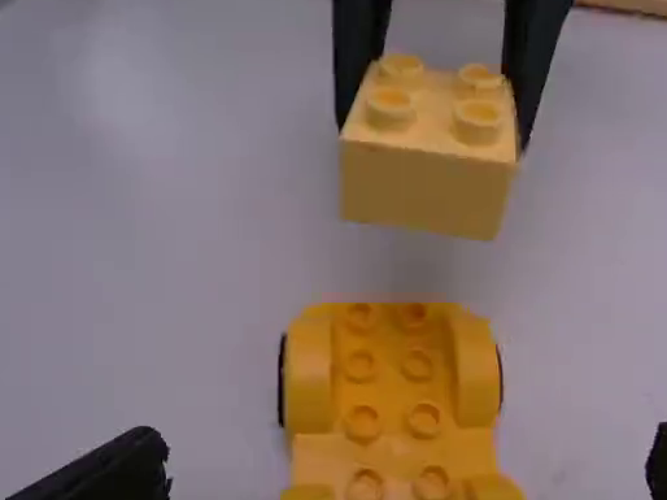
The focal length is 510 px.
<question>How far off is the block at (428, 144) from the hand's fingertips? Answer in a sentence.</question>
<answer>The gap from the gripper tips to the block at (428, 144) is around 2.2 inches.</answer>
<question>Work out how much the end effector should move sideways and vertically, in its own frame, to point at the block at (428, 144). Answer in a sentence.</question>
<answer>In gripper coordinates, pointing the fingers straight at the block at (428, 144) calls for a shift of 0.1 inches right and 2.1 inches up.</answer>
